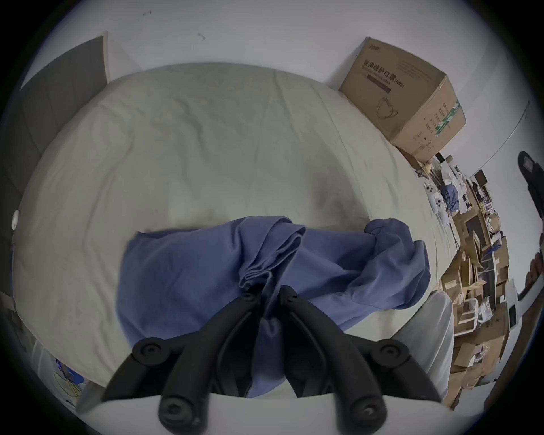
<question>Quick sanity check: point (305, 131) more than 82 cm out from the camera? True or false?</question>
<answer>False</answer>
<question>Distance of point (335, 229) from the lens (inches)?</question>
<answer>9.4 in</answer>
